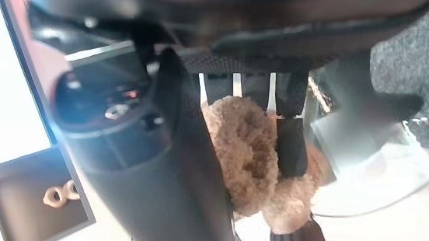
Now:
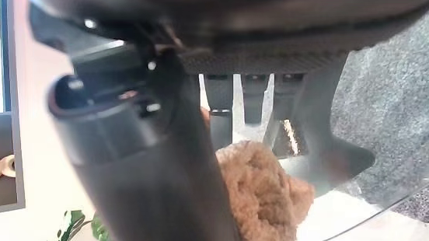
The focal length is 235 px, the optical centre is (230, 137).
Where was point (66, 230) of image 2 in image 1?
hidden
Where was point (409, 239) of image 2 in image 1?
out of view
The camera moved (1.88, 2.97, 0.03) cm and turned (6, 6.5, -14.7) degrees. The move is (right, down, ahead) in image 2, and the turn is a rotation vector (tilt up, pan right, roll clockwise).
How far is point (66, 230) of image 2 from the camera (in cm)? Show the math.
Match in image 1: hidden, so can't triangulate
Estimated depth ≈ 103.0 cm
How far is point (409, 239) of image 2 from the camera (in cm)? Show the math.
Match in image 1: out of view, so can't triangulate
Estimated depth ≈ 55.4 cm
